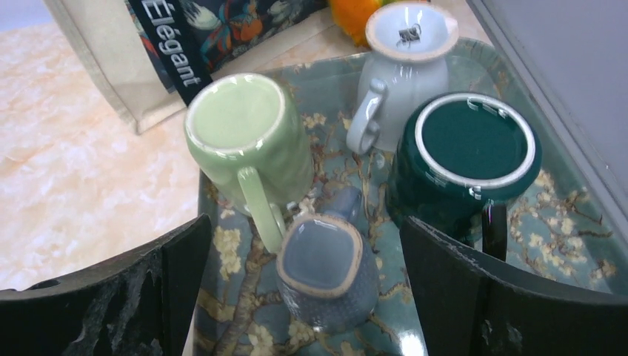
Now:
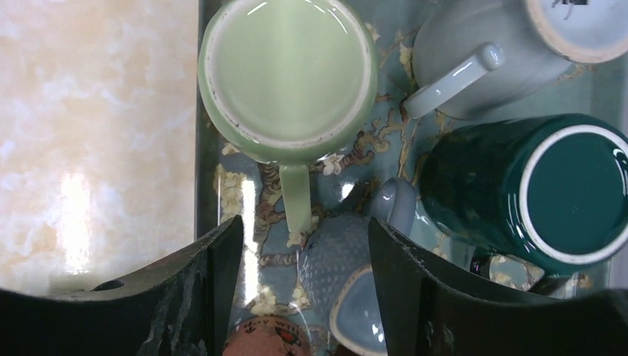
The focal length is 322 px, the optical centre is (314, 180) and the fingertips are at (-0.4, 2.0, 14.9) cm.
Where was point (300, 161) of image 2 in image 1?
[248, 163]
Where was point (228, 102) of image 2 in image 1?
[198, 137]
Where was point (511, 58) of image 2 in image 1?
[391, 82]
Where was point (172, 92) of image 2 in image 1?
[186, 186]
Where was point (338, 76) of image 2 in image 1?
[265, 110]
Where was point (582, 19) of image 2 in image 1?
[419, 47]
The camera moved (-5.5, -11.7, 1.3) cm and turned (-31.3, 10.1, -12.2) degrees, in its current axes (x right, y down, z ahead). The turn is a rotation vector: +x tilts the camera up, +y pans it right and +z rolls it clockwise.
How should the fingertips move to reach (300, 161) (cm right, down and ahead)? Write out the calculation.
Same point in image 1: (248, 163)
Lens distortion: small
With the camera's turn undone = (248, 163) rotated by (31.3, -10.1, 12.2) degrees = (191, -74)
Shift in y = -74 − 161 = -235 px
Pixels from centre = -74 − 180 = -254 px
Depth = (focal length × move down − pixels from centre × move ahead) / shift = (322 × (-11.7) − (-254) × 1.3) / (-235) = (-3767.4 − (-330.2)) / (-235) = -3437.2 / (-235) = 14.6 cm
Right of the camera = (x − centre x) × depth / focal length = (300 − 314) × 14.6 / 322 = -0.6 cm
Down from the camera = (y − centre y) × depth / focal length = (161 − 180) × 14.6 / 322 = -0.9 cm
Offset = (right, down, depth) − fingertips = (-0.6, -0.9, 14.6) − (-0.4, 2.0, 14.9) = (-0.2, -2.9, -0.3) cm
Between the fingers? no
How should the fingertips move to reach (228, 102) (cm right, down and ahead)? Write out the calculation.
Same point in image 1: (198, 137)
Lens distortion: small
With the camera's turn undone = (198, 137) rotated by (31.3, -10.1, 12.2) degrees = (118, -143)
Shift in y = -143 − 102 = -245 px
Pixels from centre = -143 − 180 = -323 px
Depth = (focal length × move down − pixels from centre × move ahead) / shift = (322 × (-11.7) − (-323) × 1.3) / (-245) = (-3767.4 − (-419.9)) / (-245) = -3347.5 / (-245) = 13.7 cm
Right of the camera = (x − centre x) × depth / focal length = (228 − 314) × 13.7 / 322 = -3.7 cm
Down from the camera = (y − centre y) × depth / focal length = (102 − 180) × 13.7 / 322 = -3.3 cm
Offset = (right, down, depth) − fingertips = (-3.7, -3.3, 13.7) − (-0.4, 2.0, 14.9) = (-3.3, -5.3, -1.2) cm
Between the fingers? no
